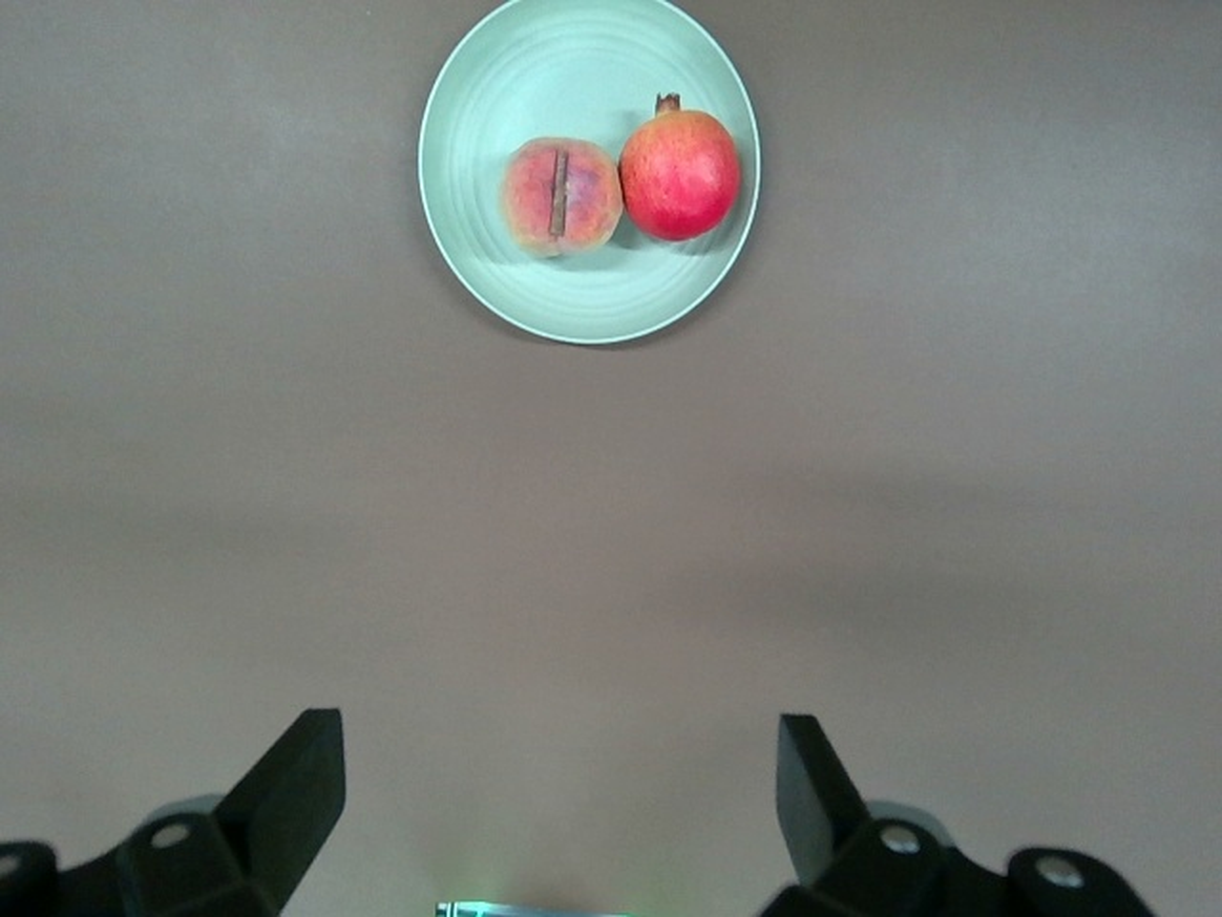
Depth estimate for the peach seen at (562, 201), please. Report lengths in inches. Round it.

The depth is 18 inches.

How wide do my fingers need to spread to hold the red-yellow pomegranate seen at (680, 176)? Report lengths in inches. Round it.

I'd estimate 3 inches.

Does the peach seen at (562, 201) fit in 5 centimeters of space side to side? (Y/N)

N

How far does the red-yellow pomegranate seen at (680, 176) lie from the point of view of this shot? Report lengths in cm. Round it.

Roughly 45 centimeters.

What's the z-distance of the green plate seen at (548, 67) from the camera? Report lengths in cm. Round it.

Around 49 centimeters.

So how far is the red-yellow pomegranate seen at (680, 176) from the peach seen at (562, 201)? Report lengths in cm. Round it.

It comes to 7 centimeters.

